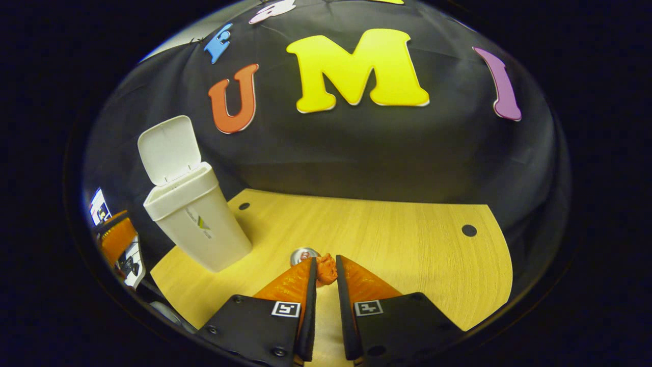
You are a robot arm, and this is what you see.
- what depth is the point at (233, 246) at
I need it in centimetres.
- Looks like 35.1 centimetres.
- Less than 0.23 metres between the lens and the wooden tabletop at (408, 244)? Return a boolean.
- false
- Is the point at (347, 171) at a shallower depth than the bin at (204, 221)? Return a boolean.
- false
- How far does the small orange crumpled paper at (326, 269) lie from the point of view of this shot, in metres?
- Its depth is about 0.121 metres.
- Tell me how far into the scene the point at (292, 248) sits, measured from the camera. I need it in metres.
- The depth is 0.416 metres.
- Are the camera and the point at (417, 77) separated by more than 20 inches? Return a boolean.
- false
